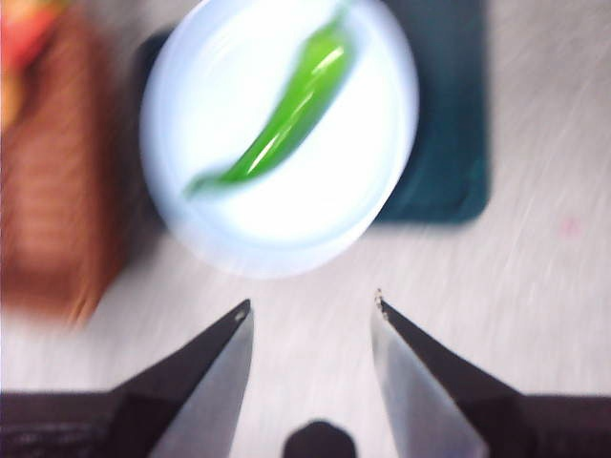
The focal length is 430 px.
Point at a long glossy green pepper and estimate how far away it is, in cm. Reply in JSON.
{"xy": [326, 62], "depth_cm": 25.6}
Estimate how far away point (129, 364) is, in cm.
39.8
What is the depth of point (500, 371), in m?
0.265
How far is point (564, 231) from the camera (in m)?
0.245
